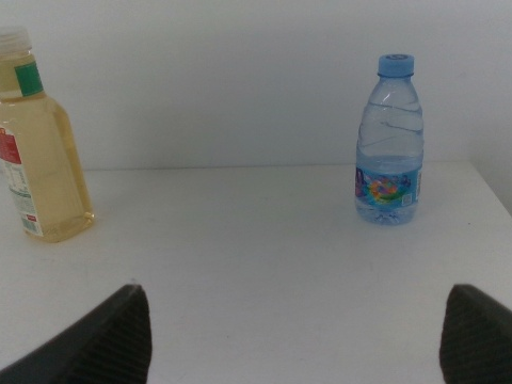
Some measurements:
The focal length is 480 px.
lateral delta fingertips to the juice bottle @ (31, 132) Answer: The lateral offset of the juice bottle @ (31, 132) from the gripper fingertips is 23 centimetres left.
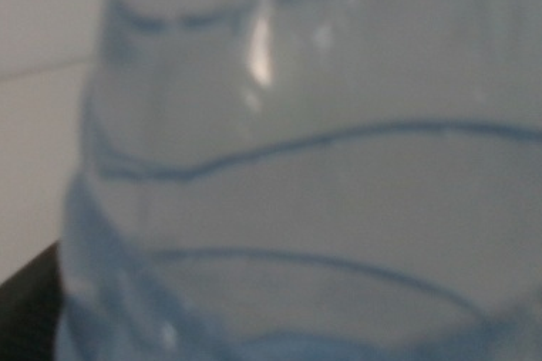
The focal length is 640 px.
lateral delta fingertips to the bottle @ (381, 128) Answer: The lateral offset of the bottle @ (381, 128) from the gripper fingertips is 5 centimetres right.
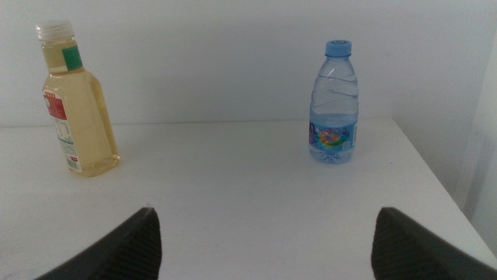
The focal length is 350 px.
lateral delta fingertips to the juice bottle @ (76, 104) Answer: The lateral offset of the juice bottle @ (76, 104) from the gripper fingertips is 23 centimetres left.
